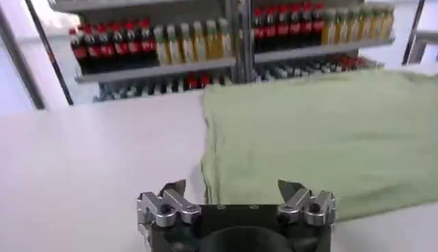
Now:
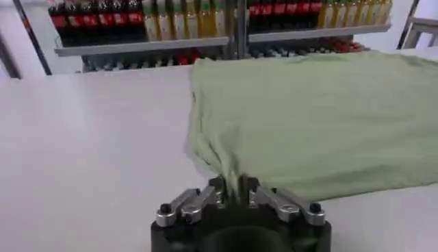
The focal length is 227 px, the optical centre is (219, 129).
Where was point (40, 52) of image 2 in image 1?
[63, 81]
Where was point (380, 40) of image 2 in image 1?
[386, 52]
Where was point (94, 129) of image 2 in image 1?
[115, 153]
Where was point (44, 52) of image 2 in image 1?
[66, 80]
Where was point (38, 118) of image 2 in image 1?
[66, 145]
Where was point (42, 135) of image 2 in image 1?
[71, 160]
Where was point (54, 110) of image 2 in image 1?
[79, 137]
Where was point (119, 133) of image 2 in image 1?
[137, 156]
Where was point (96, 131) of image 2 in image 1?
[116, 155]
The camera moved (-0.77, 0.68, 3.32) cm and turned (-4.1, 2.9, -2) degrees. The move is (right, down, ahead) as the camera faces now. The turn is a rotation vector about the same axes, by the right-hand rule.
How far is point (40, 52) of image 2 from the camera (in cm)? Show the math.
In image 1: (63, 81)
Lens distortion: small
With the camera's turn undone = (63, 81) rotated by (4.1, -2.9, 2) degrees = (44, 56)
Parallax in x = 44 - 40 = 4 px, too small to triangulate
Depth ≈ 107.1 cm
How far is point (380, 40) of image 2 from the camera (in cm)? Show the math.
In image 1: (386, 52)
Lens distortion: small
With the camera's turn undone = (386, 52) rotated by (4.1, -2.9, 2) degrees = (376, 42)
Parallax in x = 376 - 380 = -4 px, too small to triangulate
Depth ≈ 208.1 cm
